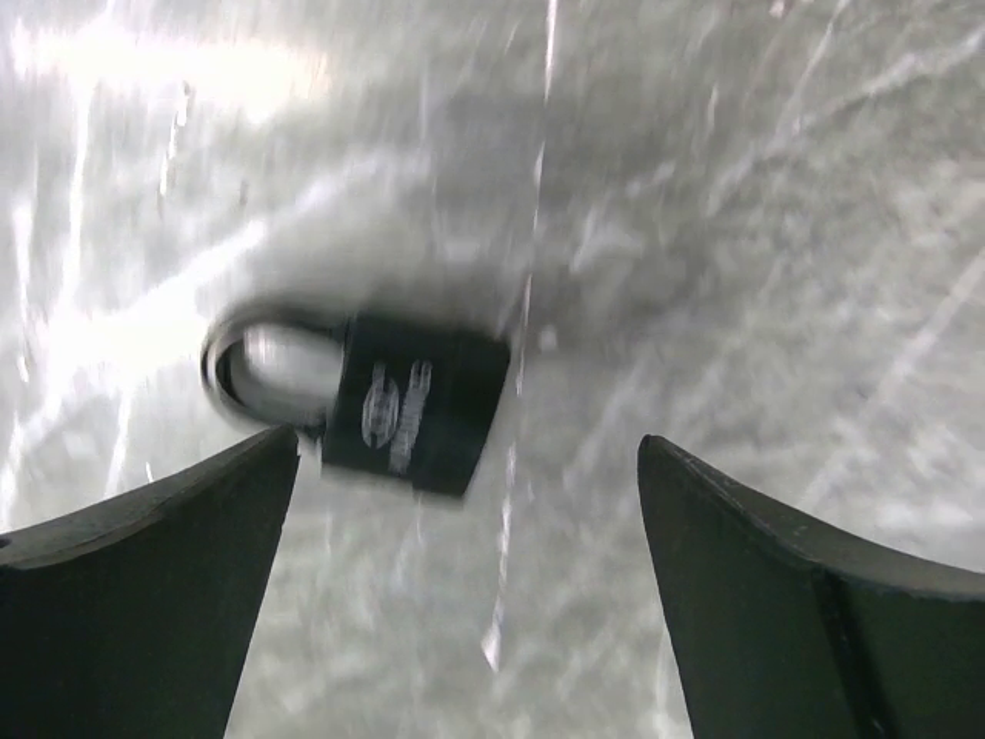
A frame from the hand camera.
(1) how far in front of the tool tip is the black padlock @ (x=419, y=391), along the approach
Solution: About 2.9 cm.
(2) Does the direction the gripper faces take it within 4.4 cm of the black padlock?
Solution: Yes.
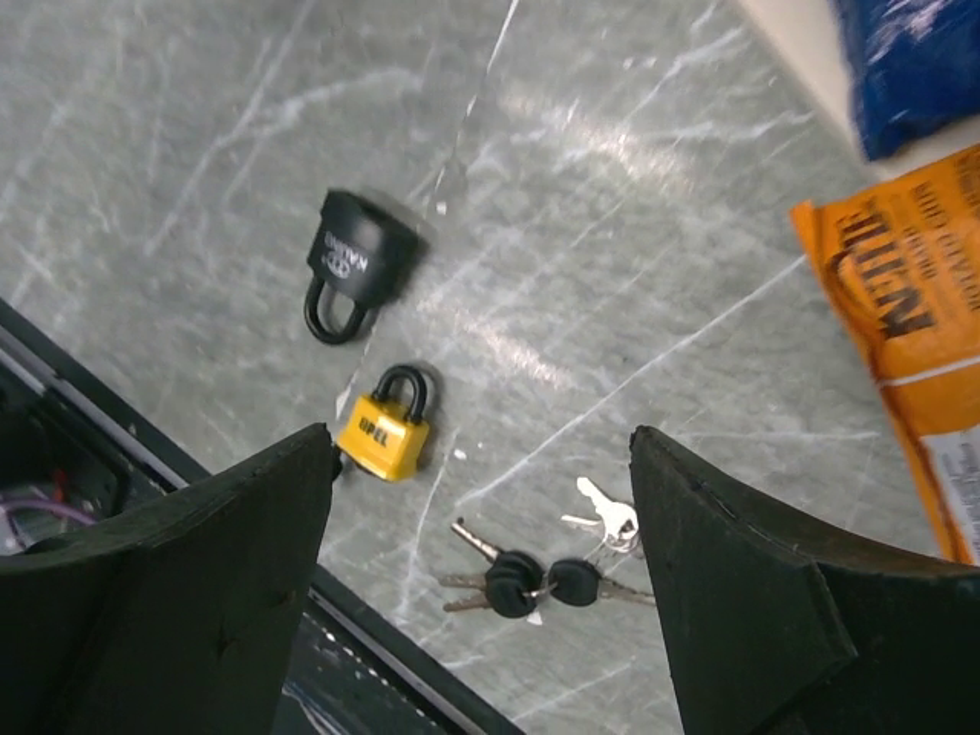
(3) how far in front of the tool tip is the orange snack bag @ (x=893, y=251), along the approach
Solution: About 8.9 cm.
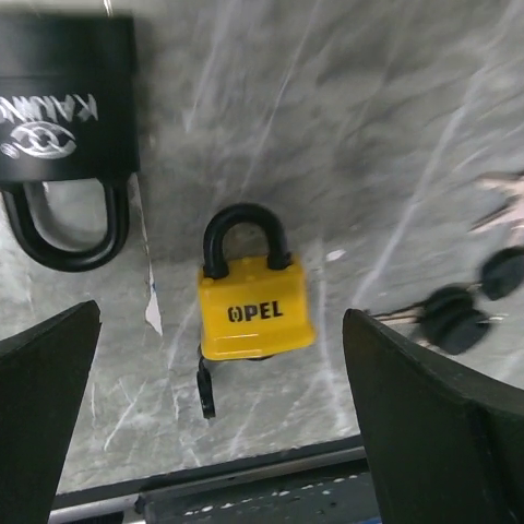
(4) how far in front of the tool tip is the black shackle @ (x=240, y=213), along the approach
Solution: About 4.0 cm.
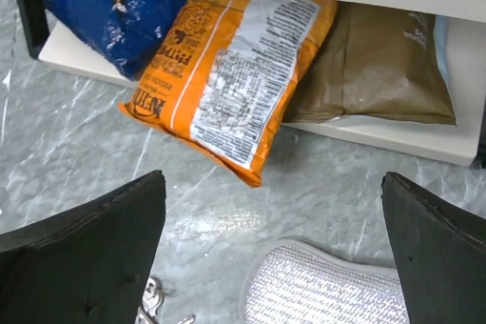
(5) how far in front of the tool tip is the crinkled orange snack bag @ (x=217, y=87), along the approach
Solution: About 15.3 cm.
